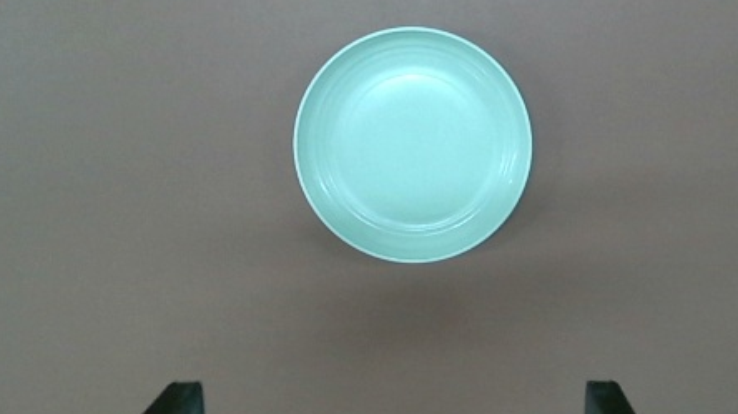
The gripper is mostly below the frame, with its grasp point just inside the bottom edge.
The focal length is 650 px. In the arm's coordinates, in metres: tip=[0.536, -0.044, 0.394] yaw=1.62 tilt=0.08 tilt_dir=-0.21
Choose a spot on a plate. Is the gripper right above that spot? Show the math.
Plate: pixel (411, 143)
Going straight down, the gripper lands at: (434, 149)
Gap right in the image: about -0.020 m
Gap up in the image: about 0.005 m
Image right, in the arm's axes = (cos(yaw), sin(yaw)) = (cos(1.62), sin(1.62)) = (-0.049, 0.999)
Image up, in the arm's axes = (-sin(yaw), cos(yaw)) = (-0.999, -0.049)
Move = gap right * image right + gap up * image up = -0.020 * (-0.049, 0.999) + 0.005 * (-0.999, -0.049) = (-0.004, -0.020) m
Target = tip + move = (0.536, -0.044) + (-0.004, -0.020) = (0.532, -0.064) m
Distance to move = sqrt((-0.004)^2 + (-0.020)^2) = 0.02040 m
Lined up (within 0.02 m)? 0.02040 >= 0.02, so no
